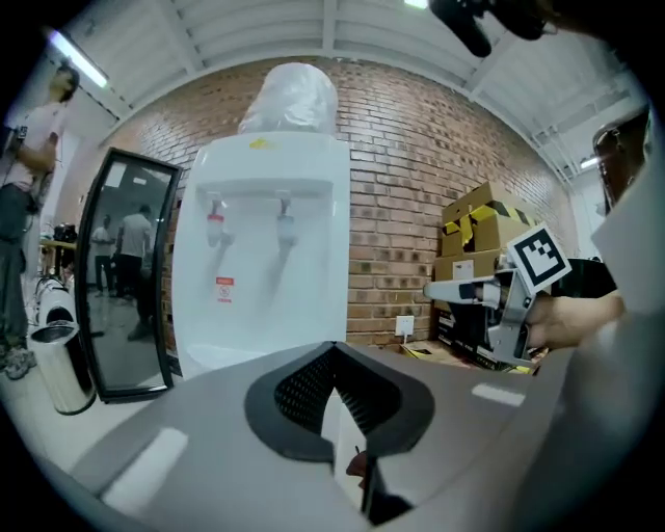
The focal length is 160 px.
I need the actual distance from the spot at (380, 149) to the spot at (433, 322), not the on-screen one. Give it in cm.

Estimated: 90.8 centimetres.

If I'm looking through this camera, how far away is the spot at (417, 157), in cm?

About 69.8 centimetres from the camera.

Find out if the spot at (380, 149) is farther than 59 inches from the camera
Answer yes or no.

no

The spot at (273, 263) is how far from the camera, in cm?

That's 24.6 centimetres.

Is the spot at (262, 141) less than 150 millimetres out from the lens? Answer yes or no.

no

